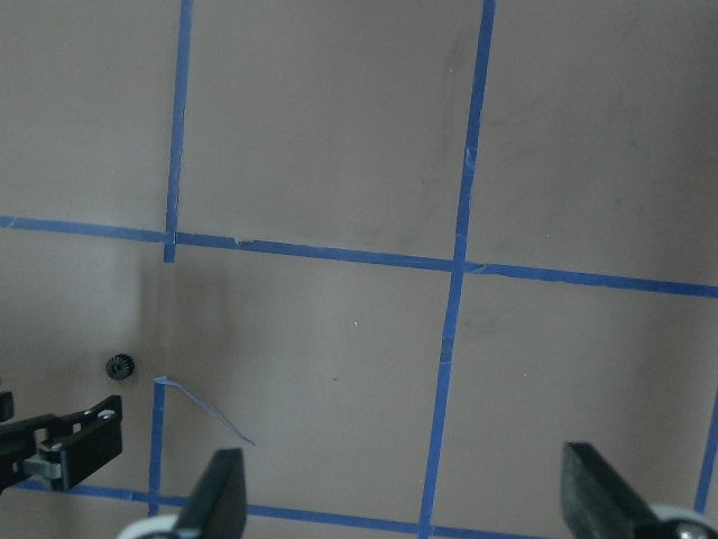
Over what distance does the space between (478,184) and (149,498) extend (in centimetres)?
40.3

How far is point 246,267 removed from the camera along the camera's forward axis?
44.6 centimetres

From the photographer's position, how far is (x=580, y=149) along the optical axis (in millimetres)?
426

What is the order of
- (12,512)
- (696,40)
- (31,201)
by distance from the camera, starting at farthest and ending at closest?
(12,512)
(31,201)
(696,40)

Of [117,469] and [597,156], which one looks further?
[117,469]

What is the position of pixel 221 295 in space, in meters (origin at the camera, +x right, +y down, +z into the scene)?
(-0.120, 0.023, 0.450)

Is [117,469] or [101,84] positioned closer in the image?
[101,84]

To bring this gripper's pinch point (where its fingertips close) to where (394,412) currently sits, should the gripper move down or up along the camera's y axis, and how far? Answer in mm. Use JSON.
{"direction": "down", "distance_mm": 68}

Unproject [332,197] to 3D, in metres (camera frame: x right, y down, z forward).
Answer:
(-0.024, -0.061, 0.437)

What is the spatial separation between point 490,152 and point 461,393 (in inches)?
8.12

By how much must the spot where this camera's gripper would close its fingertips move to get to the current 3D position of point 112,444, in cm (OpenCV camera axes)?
(-18.7, 6.6, 20.8)

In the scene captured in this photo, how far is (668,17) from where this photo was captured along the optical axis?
41.2 cm

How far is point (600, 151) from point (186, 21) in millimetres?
353

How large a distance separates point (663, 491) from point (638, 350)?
5.14 inches

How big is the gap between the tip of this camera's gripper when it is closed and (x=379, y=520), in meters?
0.35

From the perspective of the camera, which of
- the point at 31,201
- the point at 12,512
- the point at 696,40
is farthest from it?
the point at 12,512

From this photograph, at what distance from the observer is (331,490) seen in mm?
467

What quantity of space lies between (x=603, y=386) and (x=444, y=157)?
9.39 inches

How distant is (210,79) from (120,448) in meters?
0.29

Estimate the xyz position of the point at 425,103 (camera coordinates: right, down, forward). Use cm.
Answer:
(5.3, -13.5, 42.6)

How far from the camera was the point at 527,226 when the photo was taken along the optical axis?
0.43m

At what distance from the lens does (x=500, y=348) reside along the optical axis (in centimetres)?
44.7

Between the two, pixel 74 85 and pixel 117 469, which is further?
pixel 117 469

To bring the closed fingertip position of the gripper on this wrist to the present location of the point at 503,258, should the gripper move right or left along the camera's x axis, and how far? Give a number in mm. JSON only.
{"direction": "right", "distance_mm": 107}

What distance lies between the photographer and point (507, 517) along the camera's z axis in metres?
0.46

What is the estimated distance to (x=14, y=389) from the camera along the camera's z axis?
0.47 m

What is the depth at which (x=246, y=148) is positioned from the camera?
43.5cm
